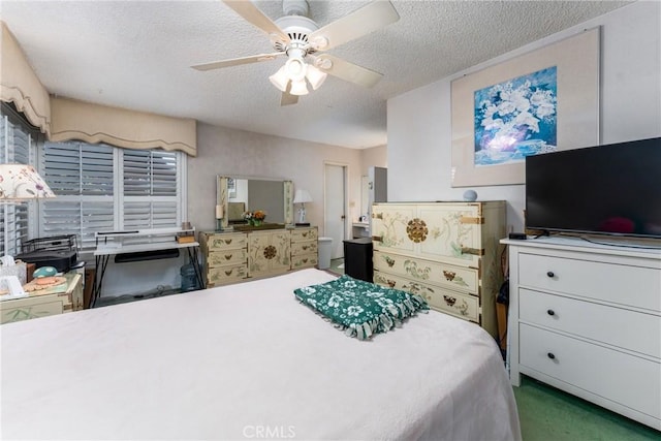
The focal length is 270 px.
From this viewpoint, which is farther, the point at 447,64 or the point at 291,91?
the point at 447,64

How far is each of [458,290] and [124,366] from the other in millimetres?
2171

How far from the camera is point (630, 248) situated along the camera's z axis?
146 cm

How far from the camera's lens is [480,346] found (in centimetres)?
110

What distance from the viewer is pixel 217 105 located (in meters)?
3.37

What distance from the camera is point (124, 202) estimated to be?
3619 mm

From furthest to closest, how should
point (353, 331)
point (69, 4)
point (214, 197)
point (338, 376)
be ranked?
point (214, 197) > point (69, 4) > point (353, 331) > point (338, 376)

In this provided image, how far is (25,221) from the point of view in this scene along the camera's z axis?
9.58 feet

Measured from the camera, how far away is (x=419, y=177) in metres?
2.97

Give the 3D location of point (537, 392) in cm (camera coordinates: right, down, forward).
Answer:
(136, 113, 179)

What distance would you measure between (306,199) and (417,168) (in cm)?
241

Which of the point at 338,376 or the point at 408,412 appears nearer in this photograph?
the point at 408,412

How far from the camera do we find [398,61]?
2402 millimetres

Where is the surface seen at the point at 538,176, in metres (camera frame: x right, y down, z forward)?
(1.49, -0.32, 1.96)

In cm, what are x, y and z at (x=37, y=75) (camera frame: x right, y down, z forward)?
(-275, -136, 256)

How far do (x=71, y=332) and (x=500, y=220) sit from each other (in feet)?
9.26

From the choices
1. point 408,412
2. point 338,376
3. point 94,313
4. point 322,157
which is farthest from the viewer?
point 322,157

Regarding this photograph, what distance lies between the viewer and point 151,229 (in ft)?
12.4

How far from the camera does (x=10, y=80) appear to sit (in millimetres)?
1909

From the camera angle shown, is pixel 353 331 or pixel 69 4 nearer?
pixel 353 331

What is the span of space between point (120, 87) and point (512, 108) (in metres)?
3.78

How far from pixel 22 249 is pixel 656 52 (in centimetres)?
546

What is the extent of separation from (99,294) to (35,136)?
6.39ft
